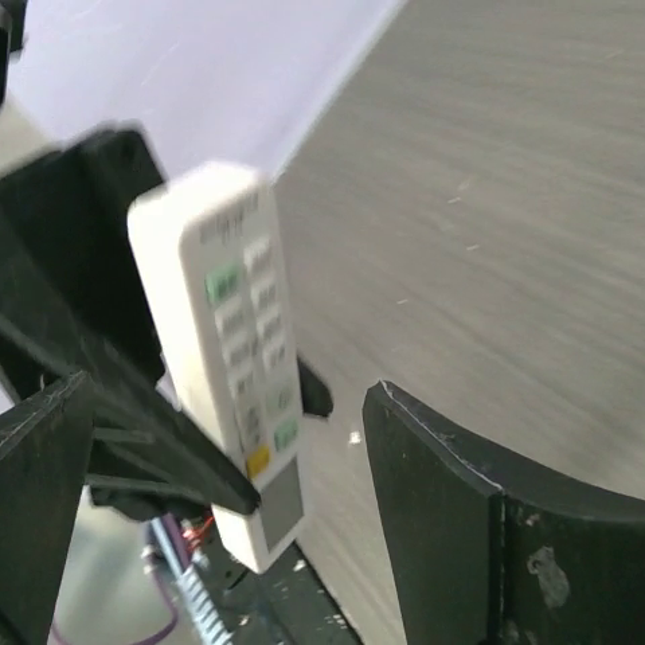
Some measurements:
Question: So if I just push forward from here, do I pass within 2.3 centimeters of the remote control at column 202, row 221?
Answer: No.

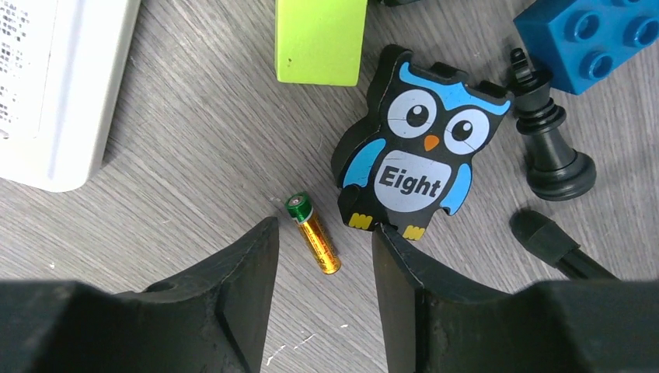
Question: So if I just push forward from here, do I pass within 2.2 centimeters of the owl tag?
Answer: No.

